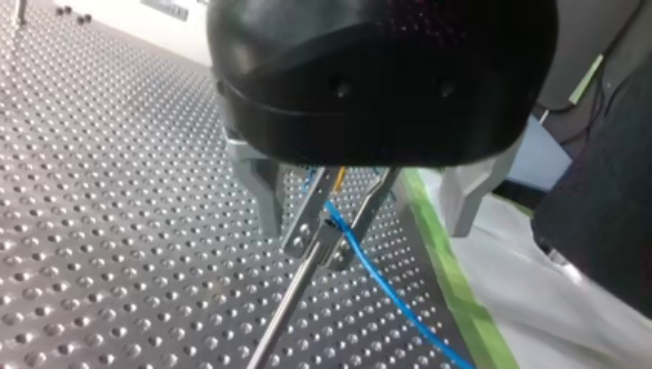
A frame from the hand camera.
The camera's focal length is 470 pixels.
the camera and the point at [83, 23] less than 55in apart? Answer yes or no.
Yes

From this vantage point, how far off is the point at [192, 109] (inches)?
Around 23in

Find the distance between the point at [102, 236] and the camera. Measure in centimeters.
Around 32cm

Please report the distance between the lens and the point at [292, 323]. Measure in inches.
Around 13in

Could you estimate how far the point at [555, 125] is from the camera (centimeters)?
Around 129cm

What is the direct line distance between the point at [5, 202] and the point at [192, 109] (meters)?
Around 0.31m

